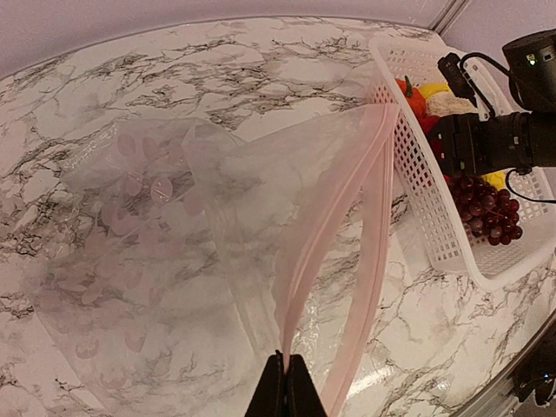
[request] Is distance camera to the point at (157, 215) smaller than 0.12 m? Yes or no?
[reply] No.
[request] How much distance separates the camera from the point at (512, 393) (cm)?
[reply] 31.8 cm.
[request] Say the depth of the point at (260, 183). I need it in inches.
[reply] 13.7 in.
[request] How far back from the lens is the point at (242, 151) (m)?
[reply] 0.351 m.
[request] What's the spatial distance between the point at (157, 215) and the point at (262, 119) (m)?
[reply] 0.181 m.
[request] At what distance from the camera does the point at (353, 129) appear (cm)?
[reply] 39.0 cm.
